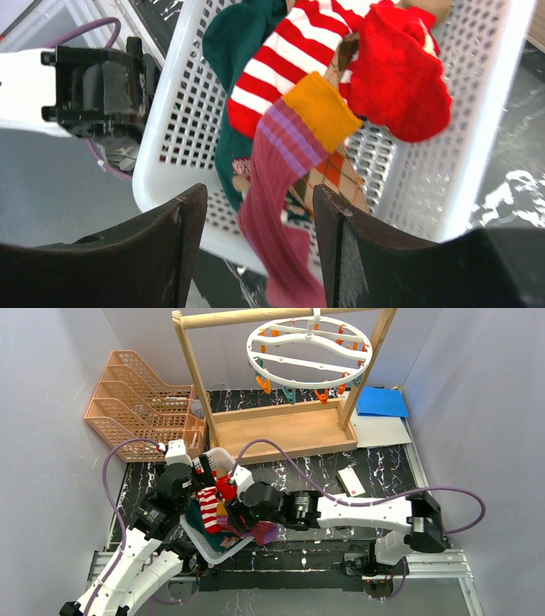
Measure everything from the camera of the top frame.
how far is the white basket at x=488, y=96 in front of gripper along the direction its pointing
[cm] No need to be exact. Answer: 7 cm
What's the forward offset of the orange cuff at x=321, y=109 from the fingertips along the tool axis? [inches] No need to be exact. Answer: 4 in
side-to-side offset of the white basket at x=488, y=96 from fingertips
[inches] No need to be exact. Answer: 6 in right
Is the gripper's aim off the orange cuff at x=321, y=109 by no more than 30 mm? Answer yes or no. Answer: no
